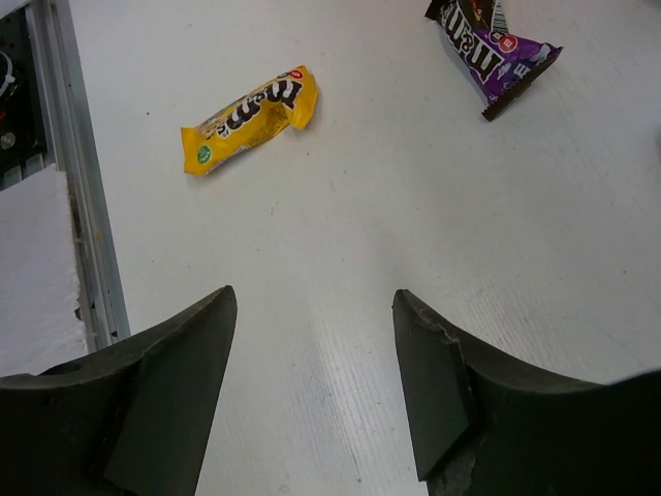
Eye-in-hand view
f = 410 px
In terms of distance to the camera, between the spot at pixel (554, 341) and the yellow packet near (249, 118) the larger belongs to the yellow packet near (249, 118).
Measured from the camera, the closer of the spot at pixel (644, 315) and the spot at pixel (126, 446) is the spot at pixel (126, 446).
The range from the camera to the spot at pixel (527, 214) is 280 millimetres.
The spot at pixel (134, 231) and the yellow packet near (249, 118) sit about 152 millimetres from each other.
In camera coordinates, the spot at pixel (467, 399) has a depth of 72 millimetres.
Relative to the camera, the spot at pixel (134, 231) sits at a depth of 369 millimetres.
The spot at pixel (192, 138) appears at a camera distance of 354 millimetres.
